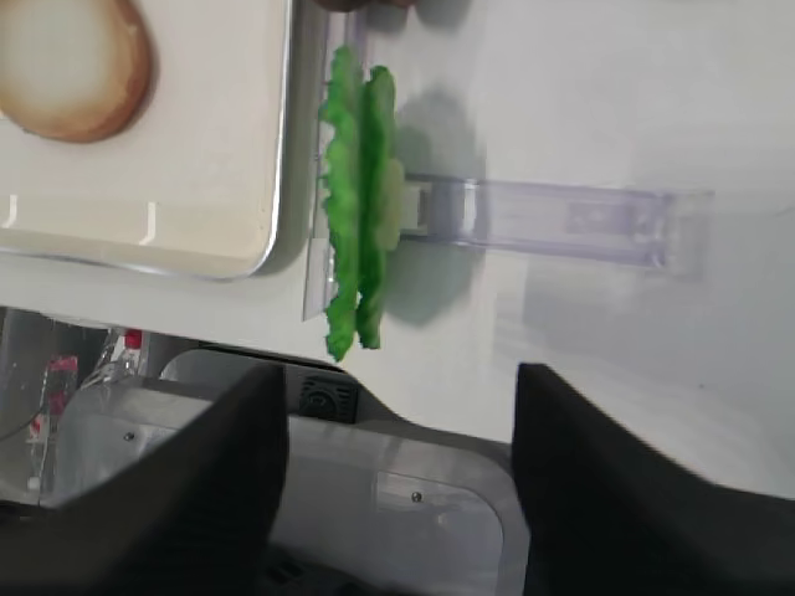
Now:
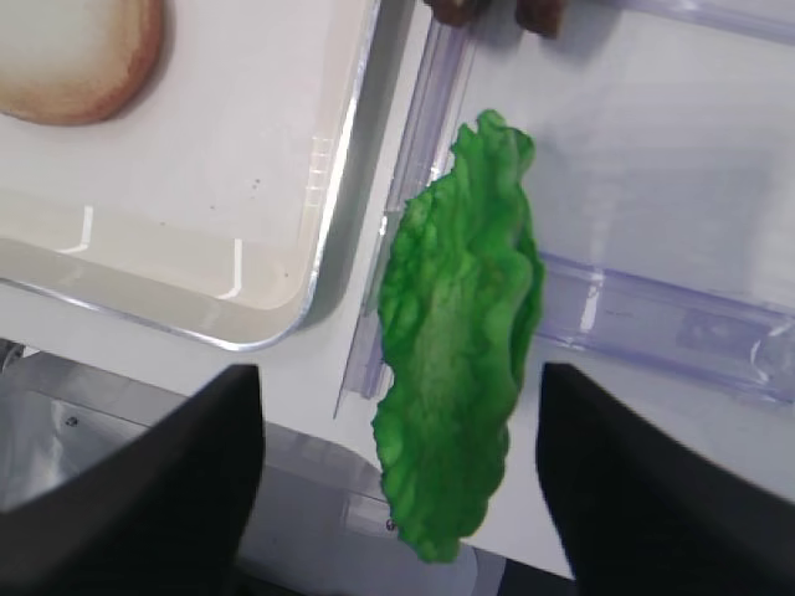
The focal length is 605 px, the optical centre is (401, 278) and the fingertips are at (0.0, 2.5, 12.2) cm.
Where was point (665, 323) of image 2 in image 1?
[551, 217]
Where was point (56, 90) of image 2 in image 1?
[77, 112]
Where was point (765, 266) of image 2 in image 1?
[623, 158]
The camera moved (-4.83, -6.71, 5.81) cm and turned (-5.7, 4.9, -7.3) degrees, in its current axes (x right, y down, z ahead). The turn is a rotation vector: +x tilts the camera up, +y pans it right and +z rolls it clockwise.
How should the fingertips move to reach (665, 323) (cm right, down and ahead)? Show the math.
Match in image 1: (551, 217)
Lens distortion: small
Corrected for the turn = (551, 217) rotated by (5.7, -4.9, 7.3) degrees = (509, 174)
Parallax in x = 509 - 665 = -156 px
Pixels from centre = 509 - 401 = 108 px
Depth = (focal length * move right - pixels from centre * move ahead) / parallax = (605 * (-4.83) - 108 * 5.81) / (-156) = (-2922.15 - 627.48) / (-156) = -3549.63 / (-156) = 22.8 cm
Right of the camera = (x - centre x) * depth / focal length = (665 - 401) * 22.8 / 605 = 9.9 cm
Down from the camera = (y - centre y) * depth / focal length = (323 - 278) * 22.8 / 605 = 1.7 cm
Offset = (right, down, depth) - fingertips = (9.9, 1.7, 22.8) - (0.0, 2.5, 12.2) = (9.9, -0.8, 10.6) cm
Is that point where the fingertips would close? no
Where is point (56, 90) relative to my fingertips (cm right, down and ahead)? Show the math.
Match in image 1: (77, 112)
Lens distortion: small
Corrected for the turn = (77, 112) rotated by (5.7, -4.9, 7.3) degrees = (24, -13)
Parallax in y = -13 - 90 = -103 px
Pixels from centre = -13 - 278 = -291 px
Depth = (focal length * move down - pixels from centre * move ahead) / parallax = (605 * (-6.71) - (-291) * 5.81) / (-103) = (-4059.55 - (-1690.71)) / (-103) = -2368.84 / (-103) = 23.0 cm
Right of the camera = (x - centre x) * depth / focal length = (56 - 401) * 23.0 / 605 = -13.1 cm
Down from the camera = (y - centre y) * depth / focal length = (90 - 278) * 23.0 / 605 = -7.1 cm
Offset = (right, down, depth) - fingertips = (-13.1, -7.1, 23.0) - (0.0, 2.5, 12.2) = (-13.1, -9.6, 10.8) cm
Is that point where the fingertips would close? no
